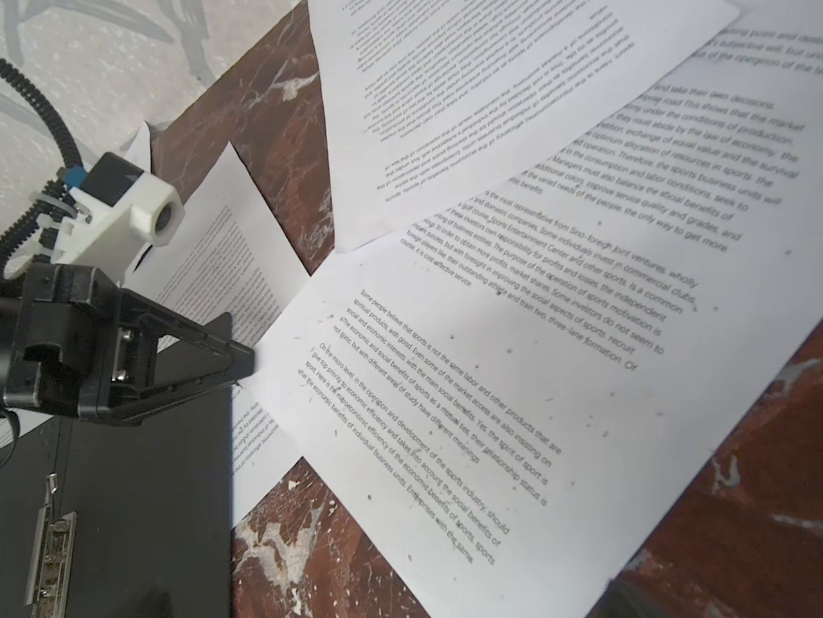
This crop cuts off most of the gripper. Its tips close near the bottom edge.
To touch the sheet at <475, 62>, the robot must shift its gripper 6.2 centimeters right, 11.7 centimeters up and 25.0 centimeters forward.
